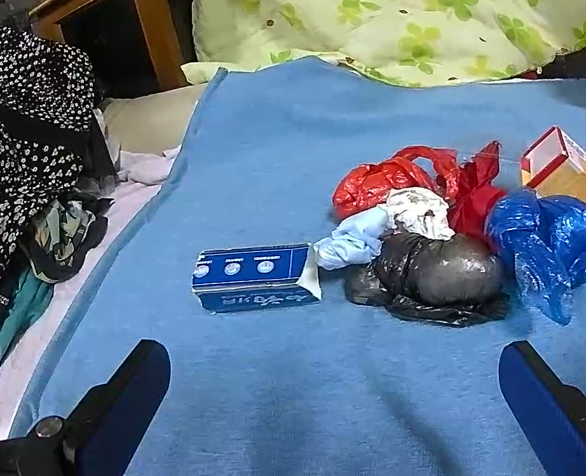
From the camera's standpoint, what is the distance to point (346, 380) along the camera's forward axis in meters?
0.237

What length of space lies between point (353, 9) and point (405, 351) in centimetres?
79.6

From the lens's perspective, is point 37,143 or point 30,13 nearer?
point 37,143

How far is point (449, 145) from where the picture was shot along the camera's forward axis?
0.450 metres

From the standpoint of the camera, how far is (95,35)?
2.836 feet

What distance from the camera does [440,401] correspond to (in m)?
0.205

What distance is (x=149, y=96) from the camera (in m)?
0.865

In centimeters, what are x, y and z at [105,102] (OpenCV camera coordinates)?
(-48.7, -34.1, 87.7)

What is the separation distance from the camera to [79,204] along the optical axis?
1.603 ft

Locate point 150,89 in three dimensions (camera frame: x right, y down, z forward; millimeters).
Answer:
(-386, -388, 938)

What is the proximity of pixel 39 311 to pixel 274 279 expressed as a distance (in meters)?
0.325

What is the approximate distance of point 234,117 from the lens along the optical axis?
619 millimetres

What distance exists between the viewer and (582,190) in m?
0.235

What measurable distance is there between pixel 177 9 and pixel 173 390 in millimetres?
991

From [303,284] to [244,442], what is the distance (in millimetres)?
112

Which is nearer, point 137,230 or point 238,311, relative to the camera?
point 238,311

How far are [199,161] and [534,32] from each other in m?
0.794

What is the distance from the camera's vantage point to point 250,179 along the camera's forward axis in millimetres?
508

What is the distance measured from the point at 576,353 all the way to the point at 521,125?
367 mm

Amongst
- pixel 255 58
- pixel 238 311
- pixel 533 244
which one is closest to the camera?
pixel 533 244

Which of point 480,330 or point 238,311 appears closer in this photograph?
point 480,330

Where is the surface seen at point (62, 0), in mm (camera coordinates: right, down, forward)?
(-653, -639, 786)

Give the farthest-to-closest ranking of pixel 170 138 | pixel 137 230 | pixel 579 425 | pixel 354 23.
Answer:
pixel 354 23 → pixel 170 138 → pixel 137 230 → pixel 579 425
